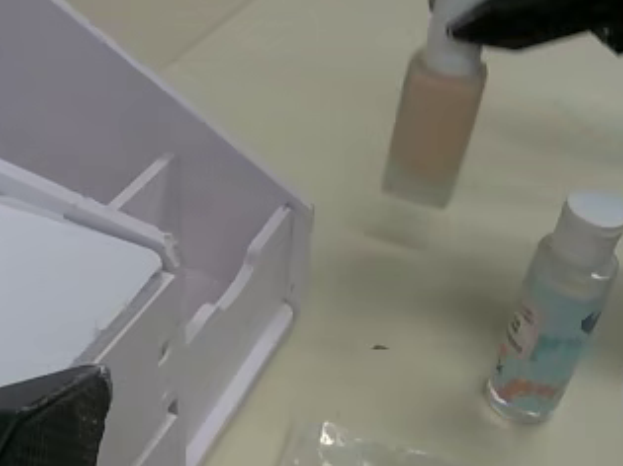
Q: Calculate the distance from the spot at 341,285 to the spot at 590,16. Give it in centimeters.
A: 16.2 centimeters
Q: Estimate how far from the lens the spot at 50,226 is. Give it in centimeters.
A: 21.1 centimeters
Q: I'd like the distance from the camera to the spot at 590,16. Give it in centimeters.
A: 32.5 centimeters
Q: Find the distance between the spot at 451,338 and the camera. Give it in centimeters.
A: 36.1 centimeters
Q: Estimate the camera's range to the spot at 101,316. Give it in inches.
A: 7.3 inches
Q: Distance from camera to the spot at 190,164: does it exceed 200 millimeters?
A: Yes
